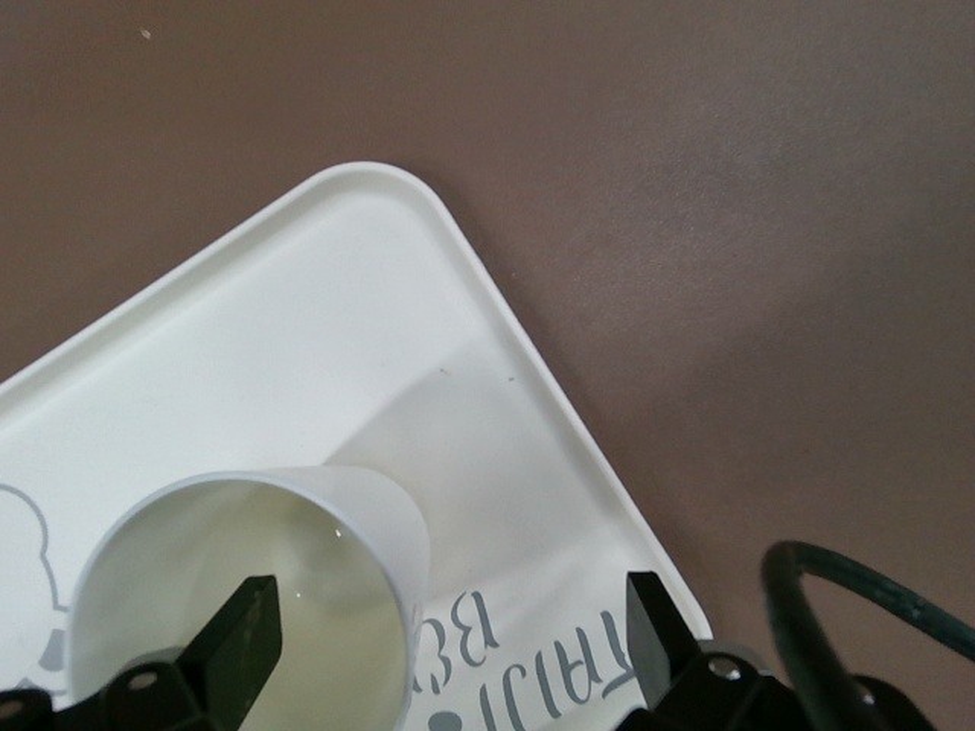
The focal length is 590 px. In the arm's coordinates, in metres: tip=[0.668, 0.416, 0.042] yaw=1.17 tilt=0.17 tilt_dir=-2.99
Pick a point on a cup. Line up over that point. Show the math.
Cup: at (246, 521)
Going straight down, the gripper lands at: (469, 544)
Error right in the image ≈ -0.068 m
Error up in the image ≈ 0.012 m
Image right, in the arm's axes = (cos(yaw), sin(yaw)) = (cos(1.17), sin(1.17)) = (0.390, 0.921)
Image up, in the arm's axes = (-sin(yaw), cos(yaw)) = (-0.921, 0.390)
Move = error right * image right + error up * image up = -0.068 * (0.390, 0.921) + 0.012 * (-0.921, 0.390) = (-0.038, -0.058) m
New position = tip + move = (0.668, 0.416) + (-0.038, -0.058) = (0.630, 0.358) m
Length of the move = sqrt((-0.038)^2 + (-0.058)^2) = 0.069 m
Lined up before the move (within 0.02 m)? 0.069 >= 0.02, so no
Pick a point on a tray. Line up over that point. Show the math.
Tray: at (343, 334)
Going straight down, the gripper lands at: (469, 544)
Error right in the image ≈ -0.044 m
Error up in the image ≈ 0.073 m
Image right, in the arm's axes = (cos(yaw), sin(yaw)) = (cos(1.17), sin(1.17)) = (0.390, 0.921)
Image up, in the arm's axes = (-sin(yaw), cos(yaw)) = (-0.921, 0.390)
Move = error right * image right + error up * image up = -0.044 * (0.390, 0.921) + 0.073 * (-0.921, 0.390) = (-0.084, -0.012) m
New position = tip + move = (0.668, 0.416) + (-0.084, -0.012) = (0.584, 0.404) m
Length of the move = sqrt((-0.084)^2 + (-0.012)^2) = 0.085 m
Lined up before the move (within 0.02 m)? 0.085 >= 0.02, so no
